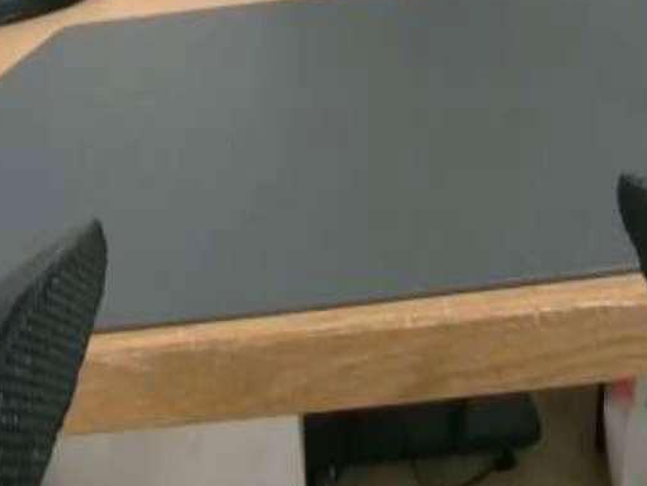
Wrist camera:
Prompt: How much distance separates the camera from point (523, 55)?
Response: 37.6cm

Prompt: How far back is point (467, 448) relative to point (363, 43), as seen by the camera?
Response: 77.1cm

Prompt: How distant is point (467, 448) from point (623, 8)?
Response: 86.2cm

